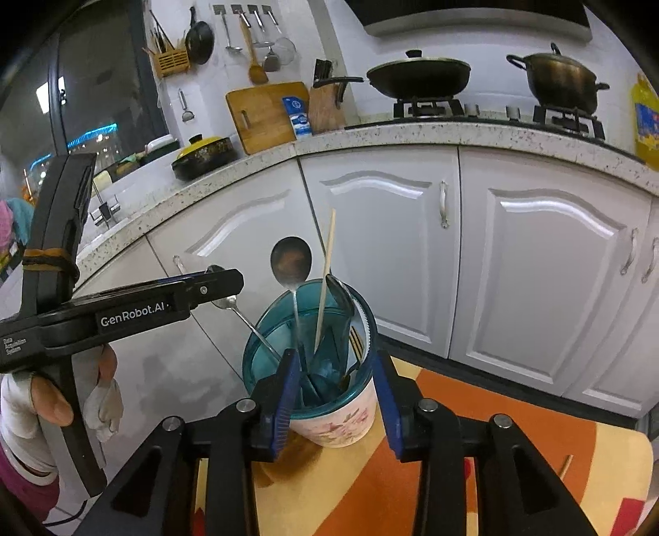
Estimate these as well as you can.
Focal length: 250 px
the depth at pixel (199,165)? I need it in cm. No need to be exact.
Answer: Approx. 72 cm
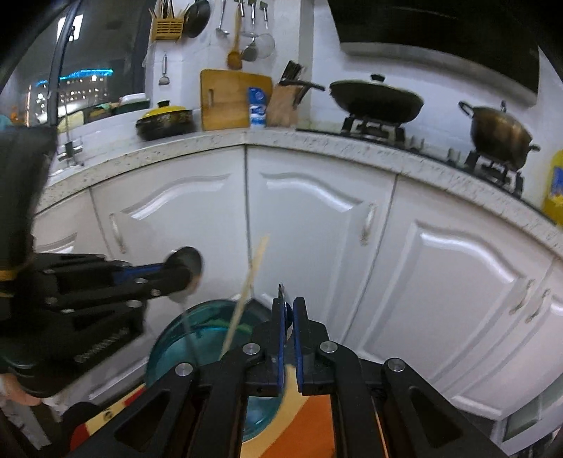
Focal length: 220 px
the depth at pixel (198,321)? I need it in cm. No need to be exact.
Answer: Approx. 18 cm
